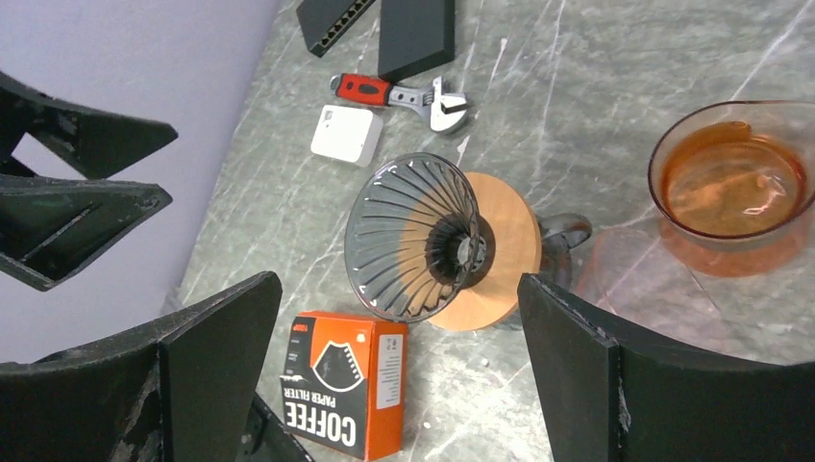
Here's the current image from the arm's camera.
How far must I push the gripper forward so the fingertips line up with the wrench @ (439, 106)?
328 mm
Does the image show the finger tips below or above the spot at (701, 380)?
above
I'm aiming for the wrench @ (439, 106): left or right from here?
right
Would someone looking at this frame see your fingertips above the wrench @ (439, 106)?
no
